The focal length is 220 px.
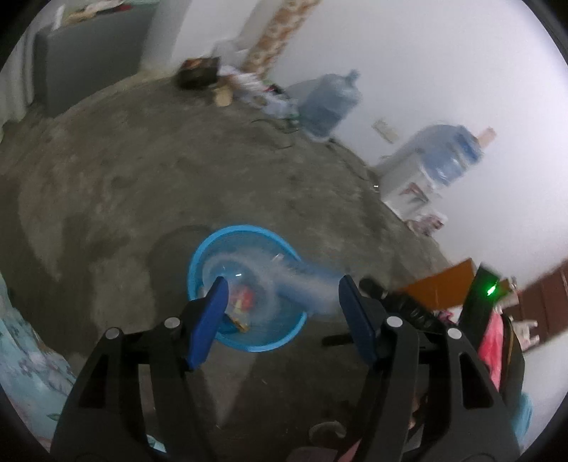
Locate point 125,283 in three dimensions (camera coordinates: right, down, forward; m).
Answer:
(-0.405, 0.145, 0.432)

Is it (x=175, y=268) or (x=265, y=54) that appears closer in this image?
(x=175, y=268)

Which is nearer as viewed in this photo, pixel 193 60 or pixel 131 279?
pixel 131 279

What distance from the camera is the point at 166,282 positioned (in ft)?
1.631

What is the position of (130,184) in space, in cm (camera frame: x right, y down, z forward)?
(-48.1, -12.8, 54.3)

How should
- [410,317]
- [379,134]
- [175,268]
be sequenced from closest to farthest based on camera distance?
[410,317] < [175,268] < [379,134]

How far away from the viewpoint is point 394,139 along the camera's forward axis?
123.9cm

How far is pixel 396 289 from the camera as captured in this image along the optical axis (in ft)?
3.208

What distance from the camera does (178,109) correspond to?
2.555 feet

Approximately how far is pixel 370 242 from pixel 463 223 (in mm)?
1034

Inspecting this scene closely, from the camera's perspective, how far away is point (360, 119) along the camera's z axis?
123.6 centimetres

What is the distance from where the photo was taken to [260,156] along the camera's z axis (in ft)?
2.951

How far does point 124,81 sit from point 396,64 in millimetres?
1473

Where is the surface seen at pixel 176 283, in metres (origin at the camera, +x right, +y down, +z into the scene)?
(-0.287, 0.150, 0.509)

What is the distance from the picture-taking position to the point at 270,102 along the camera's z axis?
1049mm

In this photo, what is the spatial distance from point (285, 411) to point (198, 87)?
1404 mm

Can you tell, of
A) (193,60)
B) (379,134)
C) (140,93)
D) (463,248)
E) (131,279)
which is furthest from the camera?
(463,248)

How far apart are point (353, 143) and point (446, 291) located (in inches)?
43.36

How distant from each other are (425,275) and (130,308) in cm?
156.2

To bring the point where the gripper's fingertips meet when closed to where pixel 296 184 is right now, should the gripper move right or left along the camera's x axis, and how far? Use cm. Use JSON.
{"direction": "right", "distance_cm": 4.9}

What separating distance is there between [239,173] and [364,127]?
3.125ft

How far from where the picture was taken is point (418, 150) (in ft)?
3.879

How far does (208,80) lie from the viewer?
87.8 centimetres

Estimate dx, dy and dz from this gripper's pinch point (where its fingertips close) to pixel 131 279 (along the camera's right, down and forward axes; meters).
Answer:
(-0.394, 0.101, 0.314)

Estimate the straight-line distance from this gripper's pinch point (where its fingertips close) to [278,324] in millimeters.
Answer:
354

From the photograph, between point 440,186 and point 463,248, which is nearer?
point 440,186

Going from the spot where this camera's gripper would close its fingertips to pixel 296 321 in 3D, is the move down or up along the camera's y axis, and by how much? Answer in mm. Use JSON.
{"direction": "down", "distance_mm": 160}
